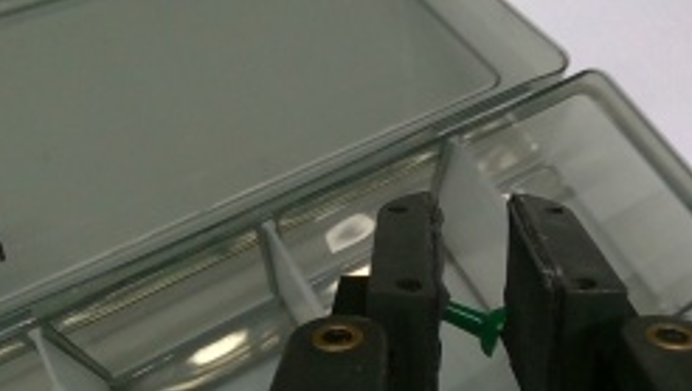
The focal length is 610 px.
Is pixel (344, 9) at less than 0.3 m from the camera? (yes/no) Yes
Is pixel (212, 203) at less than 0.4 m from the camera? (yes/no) Yes
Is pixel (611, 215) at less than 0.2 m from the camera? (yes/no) Yes
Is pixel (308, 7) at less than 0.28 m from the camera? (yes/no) Yes
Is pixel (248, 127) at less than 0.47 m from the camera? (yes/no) Yes
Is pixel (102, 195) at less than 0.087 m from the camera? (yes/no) No
